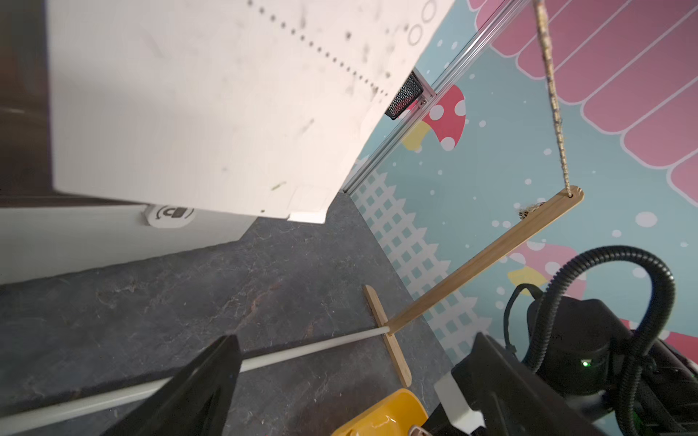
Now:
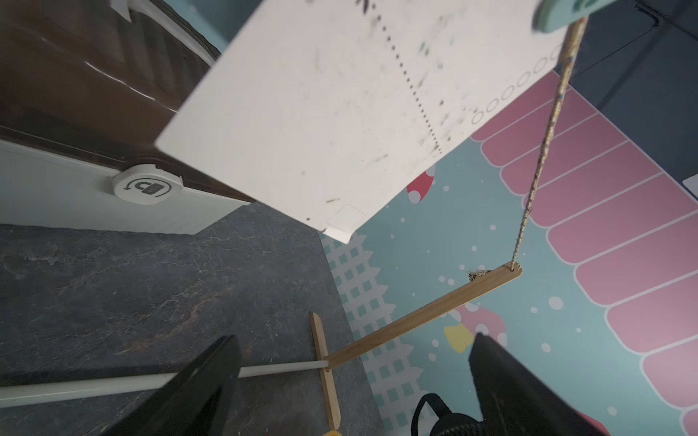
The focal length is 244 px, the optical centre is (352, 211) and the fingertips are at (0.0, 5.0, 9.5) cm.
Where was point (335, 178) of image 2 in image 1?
[263, 166]
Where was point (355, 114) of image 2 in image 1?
[243, 89]
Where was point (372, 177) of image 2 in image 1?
[308, 151]
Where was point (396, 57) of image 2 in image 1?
[249, 5]
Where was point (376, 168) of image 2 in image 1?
[309, 138]
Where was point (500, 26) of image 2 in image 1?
out of view
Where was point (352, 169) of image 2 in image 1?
[276, 150]
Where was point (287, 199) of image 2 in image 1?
[225, 199]
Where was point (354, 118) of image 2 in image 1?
[245, 94]
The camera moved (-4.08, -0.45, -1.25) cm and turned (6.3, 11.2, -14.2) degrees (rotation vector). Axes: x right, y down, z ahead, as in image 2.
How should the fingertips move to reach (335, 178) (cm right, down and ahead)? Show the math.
Same point in image 1: (263, 166)
Lens distortion: small
Corrected for the turn = (263, 166) rotated by (-6.3, -11.2, 14.2) degrees = (219, 162)
Disparity in x = 219 - 335 = -116 px
Pixels from centre = 219 - 352 = -133 px
Depth = (focal length × move right - pixels from centre × move ahead) / disparity = (244 × (-4.08) - (-133) × (-1.25)) / (-116) = (-995.52 - 166.25) / (-116) = -1161.77 / (-116) = 10.0 cm
Right of the camera = (x - centre x) × depth / focal length = (335 - 352) × 10.0 / 244 = -0.7 cm
Down from the camera = (y - centre y) × depth / focal length = (178 - 211) × 10.0 / 244 = -1.4 cm
From the fingertips = (right, down, depth) - fingertips = (-0.7, -1.4, 10.0) - (0.0, 5.0, 9.5) = (-0.7, -6.4, 0.5) cm
Is that point where the fingertips would close? no
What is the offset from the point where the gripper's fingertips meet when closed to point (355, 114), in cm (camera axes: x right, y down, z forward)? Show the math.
Same point in image 1: (243, 89)
Lens distortion: small
Corrected for the turn = (243, 89) rotated by (-6.3, -11.2, 14.2) degrees = (222, 81)
Disparity in x = 222 - 355 = -133 px
Pixels from centre = 222 - 352 = -130 px
Depth = (focal length × move right - pixels from centre × move ahead) / disparity = (244 × (-4.08) - (-130) × (-1.25)) / (-133) = (-995.52 - 162.5) / (-133) = -1158.02 / (-133) = 8.7 cm
Right of the camera ≈ 0.1 cm
Down from the camera ≈ -3.2 cm
From the fingertips = (right, down, depth) - fingertips = (0.1, -3.2, 8.7) - (0.0, 5.0, 9.5) = (0.1, -8.2, -0.8) cm
Is that point where the fingertips would close? no
